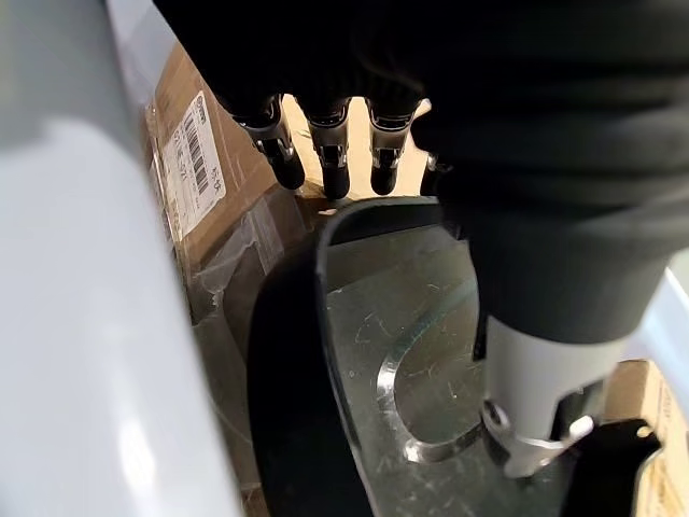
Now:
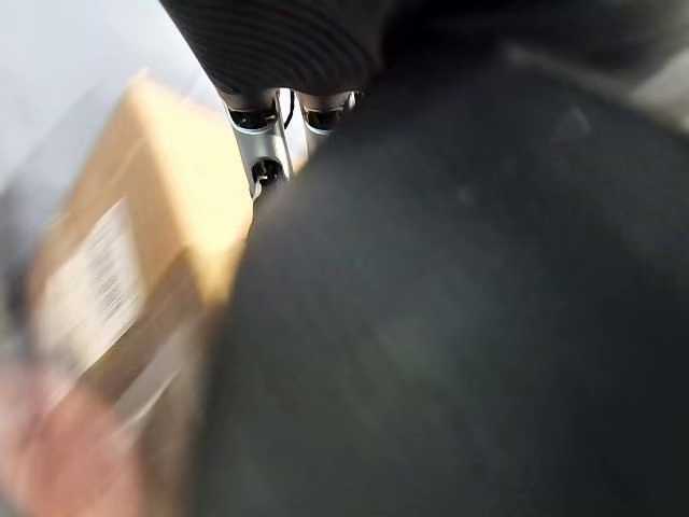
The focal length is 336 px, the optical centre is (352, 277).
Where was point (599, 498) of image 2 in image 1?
on the gripper
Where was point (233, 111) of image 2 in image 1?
on the gripper
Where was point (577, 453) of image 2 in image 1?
on the gripper
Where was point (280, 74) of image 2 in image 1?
on the gripper
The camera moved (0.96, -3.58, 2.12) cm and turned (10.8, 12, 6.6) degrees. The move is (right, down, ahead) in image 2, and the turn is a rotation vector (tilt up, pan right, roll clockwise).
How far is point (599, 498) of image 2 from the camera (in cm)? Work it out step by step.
Match in image 1: it moves with the camera, so can't triangulate
Estimated depth ≈ 3.5 cm
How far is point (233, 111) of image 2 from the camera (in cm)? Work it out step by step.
Match in image 1: it moves with the camera, so can't triangulate
Estimated depth ≈ 9.6 cm
